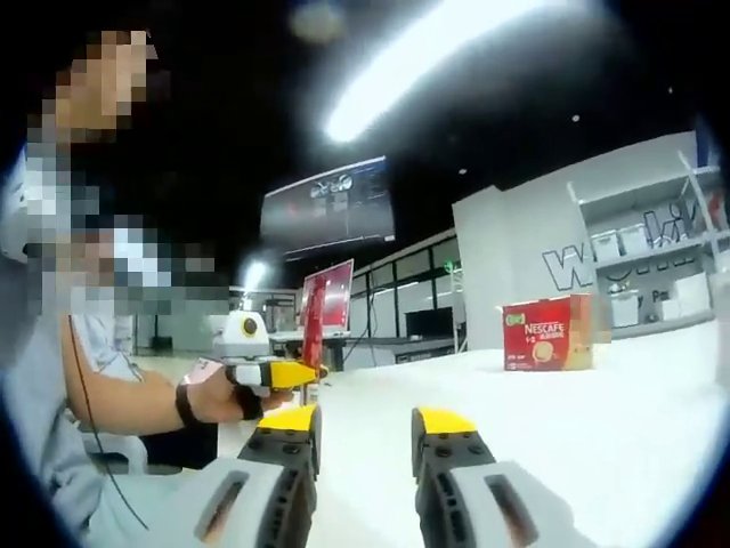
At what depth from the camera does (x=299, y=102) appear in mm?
1506

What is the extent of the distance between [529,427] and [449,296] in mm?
3835

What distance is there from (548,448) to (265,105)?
250.2 centimetres

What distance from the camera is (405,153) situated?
2223mm

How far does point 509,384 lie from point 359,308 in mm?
5181

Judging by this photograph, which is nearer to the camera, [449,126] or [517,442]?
[517,442]

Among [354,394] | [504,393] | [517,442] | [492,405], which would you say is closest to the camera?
[517,442]

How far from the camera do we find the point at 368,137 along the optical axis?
2.011 m

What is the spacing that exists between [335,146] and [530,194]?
7.647 feet

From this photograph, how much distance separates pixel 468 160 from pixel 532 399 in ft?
8.735

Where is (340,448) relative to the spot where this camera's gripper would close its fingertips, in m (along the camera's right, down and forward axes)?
(-0.041, 0.112, 0.099)

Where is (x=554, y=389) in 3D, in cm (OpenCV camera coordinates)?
(33.1, 16.6, 30.6)

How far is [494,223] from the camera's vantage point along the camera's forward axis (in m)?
2.503

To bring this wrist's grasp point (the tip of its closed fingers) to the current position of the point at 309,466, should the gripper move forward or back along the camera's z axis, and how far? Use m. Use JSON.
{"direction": "back", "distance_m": 0.064}

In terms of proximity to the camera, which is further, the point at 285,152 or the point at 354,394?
the point at 285,152

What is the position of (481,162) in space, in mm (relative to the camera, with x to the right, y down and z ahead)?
(1285, -1503, 2186)

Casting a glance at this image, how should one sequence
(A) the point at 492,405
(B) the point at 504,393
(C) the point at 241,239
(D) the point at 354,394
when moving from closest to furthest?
(A) the point at 492,405, (B) the point at 504,393, (D) the point at 354,394, (C) the point at 241,239

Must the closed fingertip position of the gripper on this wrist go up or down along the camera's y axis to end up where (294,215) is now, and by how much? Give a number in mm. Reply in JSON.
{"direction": "up", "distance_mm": 392}

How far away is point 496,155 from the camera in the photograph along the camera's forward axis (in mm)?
2033

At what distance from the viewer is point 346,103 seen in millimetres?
1356

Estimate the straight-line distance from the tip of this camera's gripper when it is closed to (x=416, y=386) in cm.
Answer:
42.4

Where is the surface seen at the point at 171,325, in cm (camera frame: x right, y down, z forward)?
(-431.2, 65.5, 397.2)

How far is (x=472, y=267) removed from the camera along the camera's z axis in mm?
2760

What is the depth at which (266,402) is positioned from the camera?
0.283m

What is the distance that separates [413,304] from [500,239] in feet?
7.693

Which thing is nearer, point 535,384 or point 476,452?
point 476,452

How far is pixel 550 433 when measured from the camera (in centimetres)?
17.5
